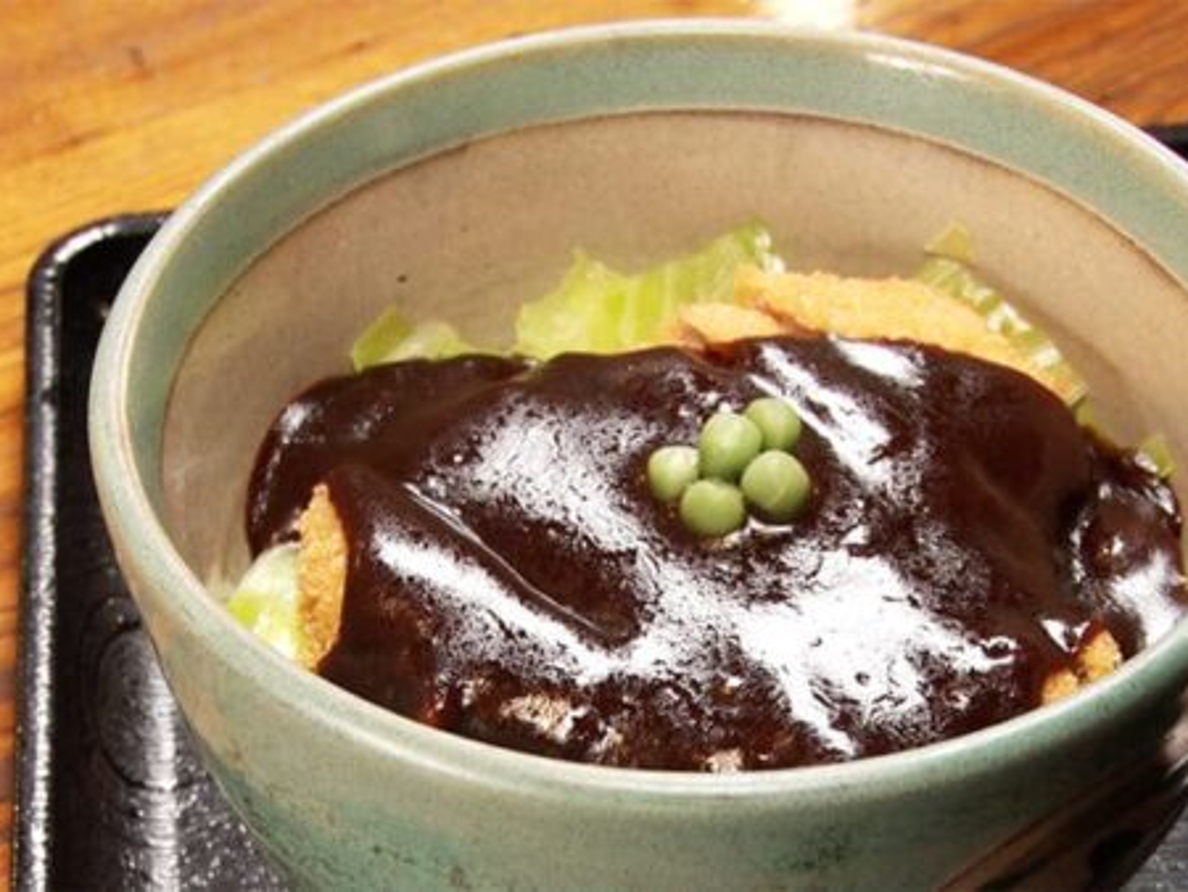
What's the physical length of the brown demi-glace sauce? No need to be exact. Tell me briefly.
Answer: A ruler laid along the brown demi-glace sauce would read about 12 cm.
